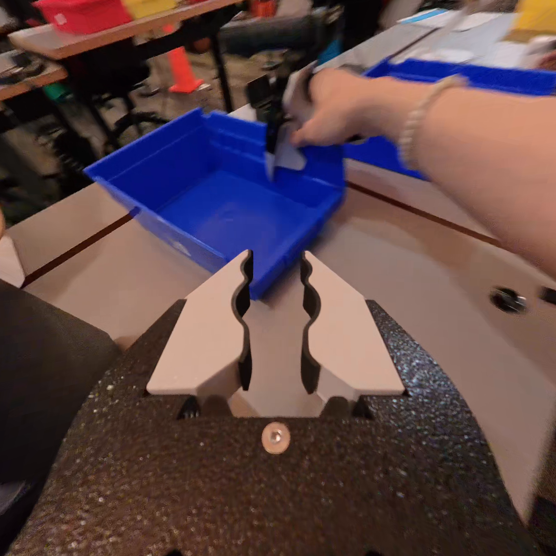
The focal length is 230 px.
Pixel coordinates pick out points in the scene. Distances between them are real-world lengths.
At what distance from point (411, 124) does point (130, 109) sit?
8.235ft

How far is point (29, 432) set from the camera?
0.099m

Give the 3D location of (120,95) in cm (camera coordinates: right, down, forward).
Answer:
(-120.1, -139.2, 178.4)

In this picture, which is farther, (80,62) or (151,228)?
(80,62)

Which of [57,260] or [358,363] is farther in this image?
[57,260]

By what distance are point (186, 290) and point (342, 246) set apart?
227 millimetres

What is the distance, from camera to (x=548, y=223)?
142 mm

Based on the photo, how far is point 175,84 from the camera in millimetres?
2718

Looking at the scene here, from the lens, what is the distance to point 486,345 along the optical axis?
0.796 feet

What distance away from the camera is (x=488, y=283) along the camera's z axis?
0.921 ft

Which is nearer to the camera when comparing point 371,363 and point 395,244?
point 371,363

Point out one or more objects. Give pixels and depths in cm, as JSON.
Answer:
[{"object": "blue drawer", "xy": [228, 207], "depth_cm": 40.1}]

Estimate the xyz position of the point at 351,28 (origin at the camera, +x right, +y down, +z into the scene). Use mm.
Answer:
(821, -2782, 2599)

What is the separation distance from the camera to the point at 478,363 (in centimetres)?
23.4

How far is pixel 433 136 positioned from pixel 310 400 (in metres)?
0.249

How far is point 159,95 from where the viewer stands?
9.017ft

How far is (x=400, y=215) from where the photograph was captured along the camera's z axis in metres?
0.357

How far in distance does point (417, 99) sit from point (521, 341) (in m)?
0.257
